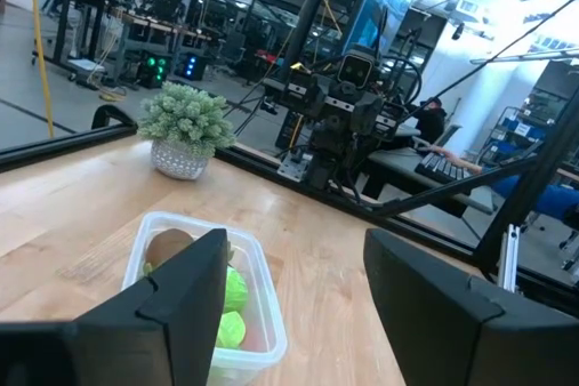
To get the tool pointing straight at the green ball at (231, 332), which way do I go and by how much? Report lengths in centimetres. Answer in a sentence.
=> Move 3.6 cm to the left and 14.2 cm down to align with the green ball at (231, 332).
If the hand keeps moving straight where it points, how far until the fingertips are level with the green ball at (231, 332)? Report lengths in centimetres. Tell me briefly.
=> Around 12.3 cm forward.
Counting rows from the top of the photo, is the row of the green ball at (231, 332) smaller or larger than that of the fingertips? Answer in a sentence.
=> The row number is larger for the green ball at (231, 332).
